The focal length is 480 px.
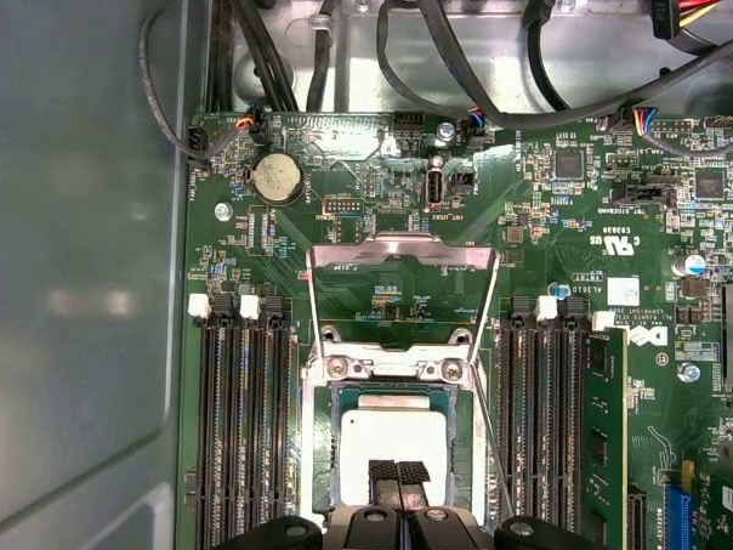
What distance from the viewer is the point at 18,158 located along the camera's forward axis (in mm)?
113

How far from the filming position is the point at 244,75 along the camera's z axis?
22.5cm

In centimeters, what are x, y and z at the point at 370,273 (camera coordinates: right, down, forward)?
(0.2, -0.1, 20.3)

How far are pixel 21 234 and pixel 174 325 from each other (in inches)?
3.50

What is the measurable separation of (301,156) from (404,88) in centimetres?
5.6

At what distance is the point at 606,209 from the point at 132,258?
187 mm

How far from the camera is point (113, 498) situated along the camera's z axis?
15.7 centimetres

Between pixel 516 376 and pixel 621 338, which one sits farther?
pixel 516 376

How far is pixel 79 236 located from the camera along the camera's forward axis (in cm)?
13.8

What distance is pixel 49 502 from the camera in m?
0.125

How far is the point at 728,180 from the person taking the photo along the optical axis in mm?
200

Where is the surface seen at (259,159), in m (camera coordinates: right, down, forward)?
(-0.045, -0.048, 0.200)

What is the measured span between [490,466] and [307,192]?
0.450 ft

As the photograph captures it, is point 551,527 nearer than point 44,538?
Yes

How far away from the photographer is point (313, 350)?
0.199 m

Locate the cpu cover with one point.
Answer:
(399, 253)

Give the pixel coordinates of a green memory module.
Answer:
[603,430]

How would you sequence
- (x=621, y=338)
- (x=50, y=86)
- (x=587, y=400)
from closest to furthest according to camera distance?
(x=50, y=86), (x=621, y=338), (x=587, y=400)

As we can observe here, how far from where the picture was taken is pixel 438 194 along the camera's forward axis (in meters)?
0.192
